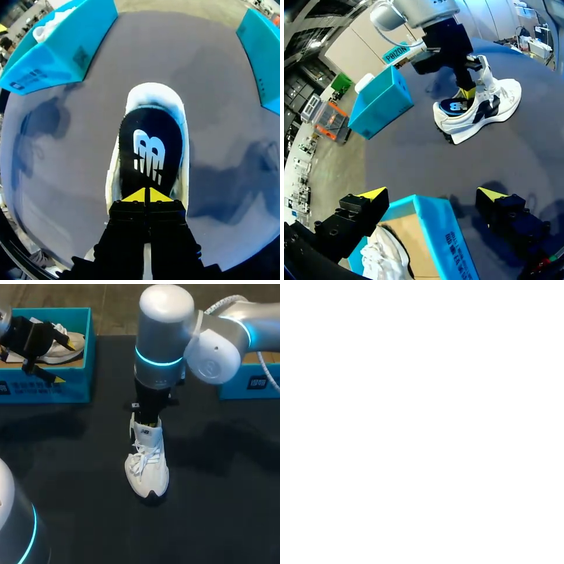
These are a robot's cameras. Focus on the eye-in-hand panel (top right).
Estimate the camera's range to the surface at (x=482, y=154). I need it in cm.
Roughly 28.6 centimetres from the viewpoint.

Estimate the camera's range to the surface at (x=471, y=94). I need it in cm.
Roughly 26.0 centimetres from the viewpoint.

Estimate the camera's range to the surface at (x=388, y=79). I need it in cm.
Roughly 73.4 centimetres from the viewpoint.

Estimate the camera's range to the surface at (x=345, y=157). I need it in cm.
Roughly 248.3 centimetres from the viewpoint.

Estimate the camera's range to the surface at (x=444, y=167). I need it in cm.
Roughly 32.6 centimetres from the viewpoint.

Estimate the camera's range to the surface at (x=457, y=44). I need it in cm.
Roughly 15.9 centimetres from the viewpoint.

